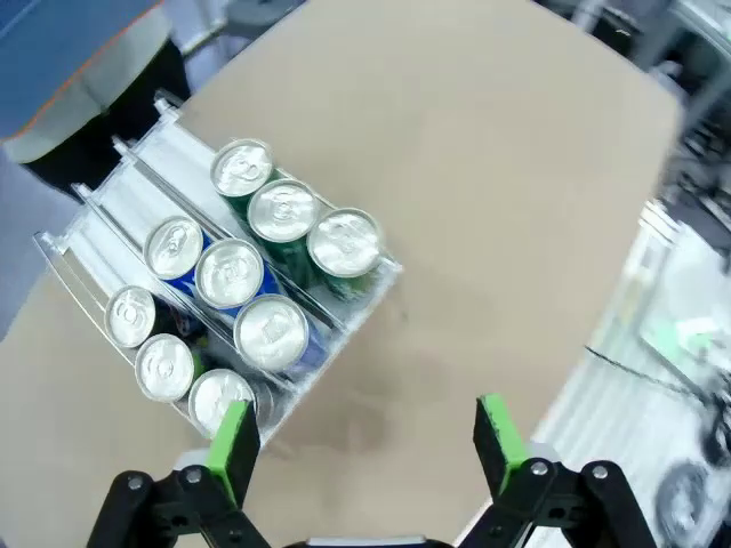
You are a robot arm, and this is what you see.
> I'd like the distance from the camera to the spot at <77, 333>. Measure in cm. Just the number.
40.8
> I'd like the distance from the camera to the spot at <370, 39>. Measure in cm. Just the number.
51.4
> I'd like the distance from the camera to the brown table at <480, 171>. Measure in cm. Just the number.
45.9
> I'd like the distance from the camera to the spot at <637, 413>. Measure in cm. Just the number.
51.1
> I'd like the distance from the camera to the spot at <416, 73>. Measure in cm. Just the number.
49.7
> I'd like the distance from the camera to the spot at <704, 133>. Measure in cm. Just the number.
122.4
